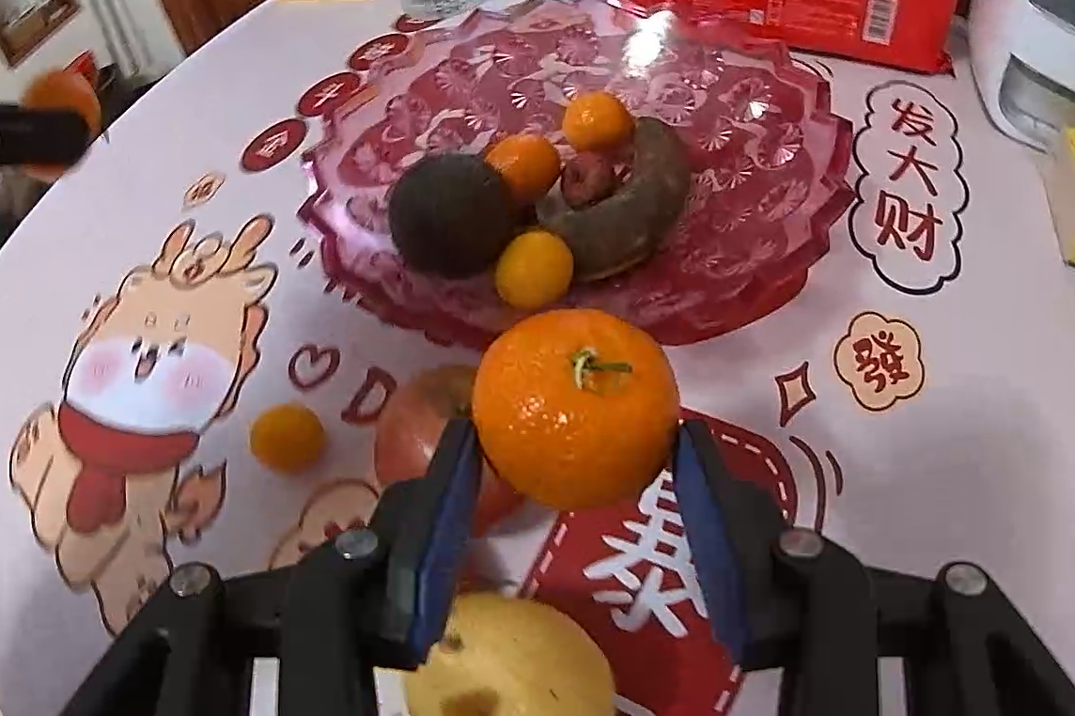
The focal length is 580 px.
Question: Pulling the small orange located at (286, 436) toward the side edge of the photo it's farthest from: left or right?
Answer: Right.

Question: Looking from the camera, should the label 'the avocado located at (450, 217) is on the left of the small orange located at (286, 436)' be rejected?
Answer: Yes.

Question: Comparing closeness to the camera, which of these claims is accurate: the small orange located at (286, 436) is nearer or the yellow pear located at (514, 685) is nearer?
Answer: The yellow pear is nearer.

Question: The bowl located at (772, 192) should sit in the middle of the final image. Trimming is not allowed, only adding canvas: which side, right or left?
Answer: Right.

